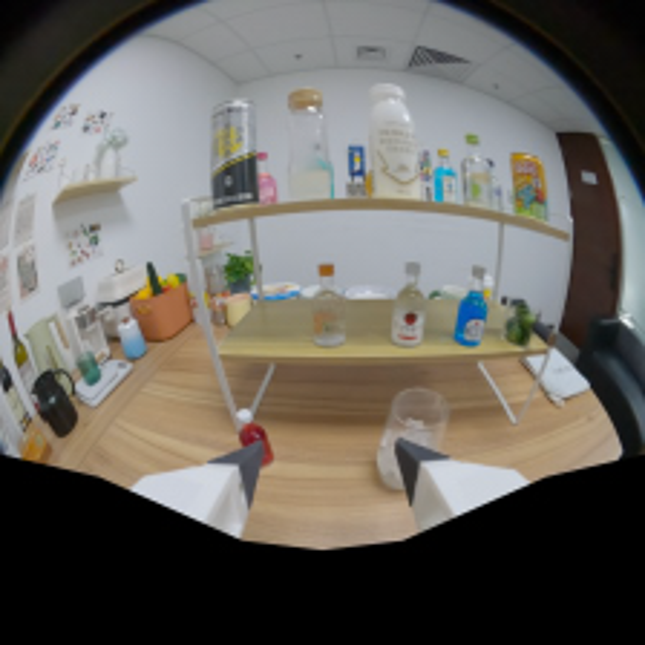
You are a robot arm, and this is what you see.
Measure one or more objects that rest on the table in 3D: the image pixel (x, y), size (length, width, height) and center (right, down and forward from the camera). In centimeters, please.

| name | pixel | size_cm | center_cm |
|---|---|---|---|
| small red bottle | [251, 433] | [3.7, 2.5, 9.8] | [-9.0, 15.9, 30.1] |

